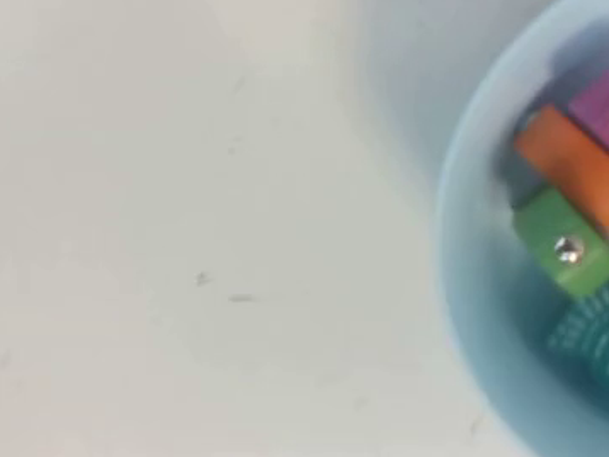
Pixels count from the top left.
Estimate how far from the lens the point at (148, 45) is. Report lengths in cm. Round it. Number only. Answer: 27
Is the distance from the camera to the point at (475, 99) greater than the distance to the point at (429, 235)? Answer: nope
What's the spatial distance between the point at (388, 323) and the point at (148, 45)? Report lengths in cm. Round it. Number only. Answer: 10
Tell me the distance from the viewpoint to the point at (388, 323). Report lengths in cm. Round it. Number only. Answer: 26
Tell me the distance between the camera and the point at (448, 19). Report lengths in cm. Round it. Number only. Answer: 25
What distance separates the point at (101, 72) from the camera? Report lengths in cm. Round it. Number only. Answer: 27
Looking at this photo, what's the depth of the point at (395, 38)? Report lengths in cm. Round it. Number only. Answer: 25
